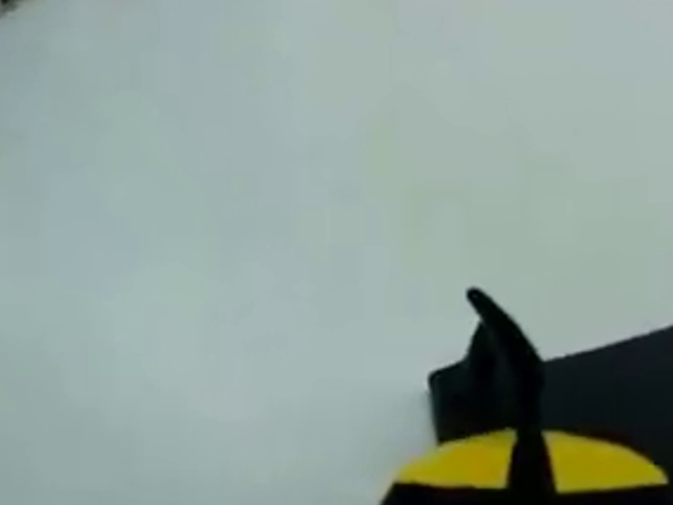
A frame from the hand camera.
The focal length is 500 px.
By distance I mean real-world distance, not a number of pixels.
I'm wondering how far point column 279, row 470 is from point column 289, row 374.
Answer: Close to 45 millimetres.
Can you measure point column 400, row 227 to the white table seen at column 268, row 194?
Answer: Around 89 millimetres.
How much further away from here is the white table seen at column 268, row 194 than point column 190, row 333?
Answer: By about 67 millimetres.
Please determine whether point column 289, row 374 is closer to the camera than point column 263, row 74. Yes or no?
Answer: yes
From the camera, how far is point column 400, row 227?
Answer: That's 271 millimetres.
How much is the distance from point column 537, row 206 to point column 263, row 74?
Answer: Estimated: 286 millimetres.
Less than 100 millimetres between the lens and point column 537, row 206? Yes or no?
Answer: no
